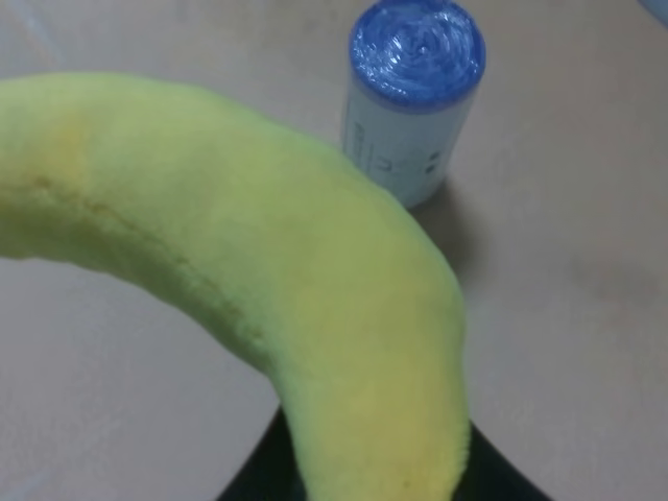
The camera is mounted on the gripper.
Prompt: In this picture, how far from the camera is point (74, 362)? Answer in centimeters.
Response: 32.9cm.

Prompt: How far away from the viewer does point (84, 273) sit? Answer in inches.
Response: Roughly 13.7in from the viewpoint.

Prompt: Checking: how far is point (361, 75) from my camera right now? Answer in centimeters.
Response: About 28.1cm.

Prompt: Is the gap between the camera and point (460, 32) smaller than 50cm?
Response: Yes

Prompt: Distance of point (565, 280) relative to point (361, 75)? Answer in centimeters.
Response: ~17.4cm

